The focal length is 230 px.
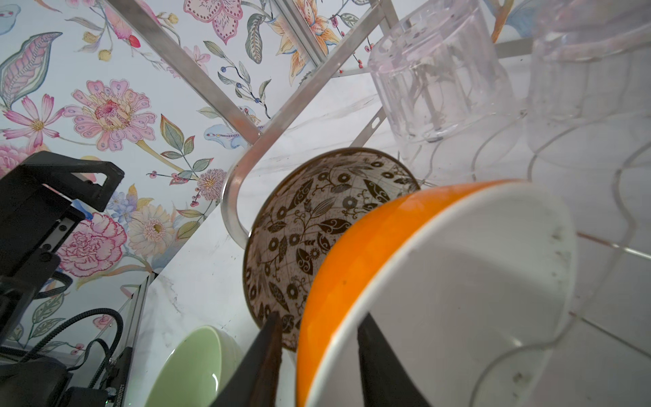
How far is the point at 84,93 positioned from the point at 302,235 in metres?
0.613

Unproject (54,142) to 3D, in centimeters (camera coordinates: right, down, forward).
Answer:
(-55.2, -9.8, 47.8)

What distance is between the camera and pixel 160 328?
42.1 centimetres

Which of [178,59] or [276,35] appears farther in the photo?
[276,35]

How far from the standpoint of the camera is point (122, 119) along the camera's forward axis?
1.700ft

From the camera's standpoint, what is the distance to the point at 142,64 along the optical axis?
0.506m

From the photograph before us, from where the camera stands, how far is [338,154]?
11.8 centimetres

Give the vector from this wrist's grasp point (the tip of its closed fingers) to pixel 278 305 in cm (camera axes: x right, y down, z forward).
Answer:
(-2.2, 1.2, 4.1)

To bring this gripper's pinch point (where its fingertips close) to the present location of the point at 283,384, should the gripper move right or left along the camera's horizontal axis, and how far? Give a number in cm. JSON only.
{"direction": "left", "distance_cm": 3.0}

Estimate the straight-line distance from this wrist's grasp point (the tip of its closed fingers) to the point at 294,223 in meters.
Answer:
0.070

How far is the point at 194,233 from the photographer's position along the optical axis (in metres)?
0.598

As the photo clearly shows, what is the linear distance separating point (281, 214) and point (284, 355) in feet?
0.545

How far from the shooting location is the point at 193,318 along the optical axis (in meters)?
0.374

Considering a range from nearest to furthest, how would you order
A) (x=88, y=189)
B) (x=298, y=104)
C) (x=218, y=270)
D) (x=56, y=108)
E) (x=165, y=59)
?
(x=165, y=59)
(x=298, y=104)
(x=88, y=189)
(x=218, y=270)
(x=56, y=108)

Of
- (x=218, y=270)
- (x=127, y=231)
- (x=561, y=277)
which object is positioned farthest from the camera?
(x=127, y=231)

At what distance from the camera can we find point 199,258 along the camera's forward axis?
49.3 cm

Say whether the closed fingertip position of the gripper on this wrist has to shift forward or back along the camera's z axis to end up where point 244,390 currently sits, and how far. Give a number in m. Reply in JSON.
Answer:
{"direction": "back", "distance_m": 0.036}

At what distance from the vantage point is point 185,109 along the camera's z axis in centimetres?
56.8

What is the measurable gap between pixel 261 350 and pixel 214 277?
15.26 inches

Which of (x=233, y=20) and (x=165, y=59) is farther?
(x=233, y=20)

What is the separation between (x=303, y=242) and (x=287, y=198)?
0.146ft

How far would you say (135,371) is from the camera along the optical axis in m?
0.390

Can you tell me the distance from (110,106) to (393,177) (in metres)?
0.642

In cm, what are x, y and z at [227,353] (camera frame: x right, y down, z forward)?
(-7.8, 13.2, 19.9)

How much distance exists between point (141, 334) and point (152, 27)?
544 millimetres

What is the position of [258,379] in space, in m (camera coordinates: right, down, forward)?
(-0.016, 0.048, 0.062)

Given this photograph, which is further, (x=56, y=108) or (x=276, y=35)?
(x=276, y=35)
